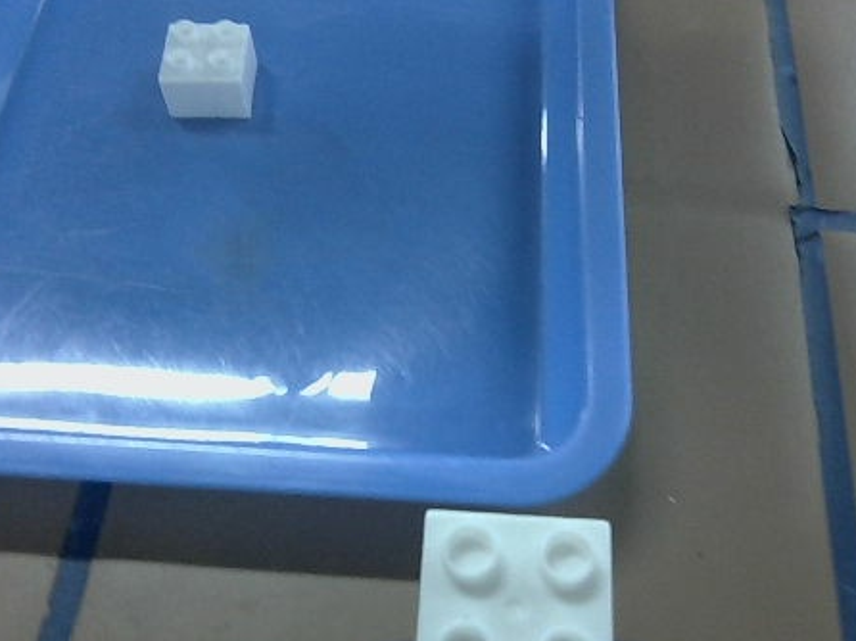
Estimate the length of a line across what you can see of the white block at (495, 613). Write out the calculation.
Actual span ~ 3.1 cm
Endpoints: (419, 609), (611, 621)
Span in pixels = sqrt((611 - 419)**2 + (621 - 609)**2) = 192 px
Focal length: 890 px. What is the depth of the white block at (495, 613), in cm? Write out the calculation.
Distance from the camera = focal length * actual span / span in pixels = 890 * 3.1 / 192 = 14.4 cm
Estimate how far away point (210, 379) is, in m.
0.304
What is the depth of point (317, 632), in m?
0.265
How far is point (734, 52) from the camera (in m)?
0.382
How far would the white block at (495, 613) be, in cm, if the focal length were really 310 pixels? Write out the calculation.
Distance from the camera = focal length * actual span / span in pixels = 310 * 3.1 / 192 = 5.0 cm
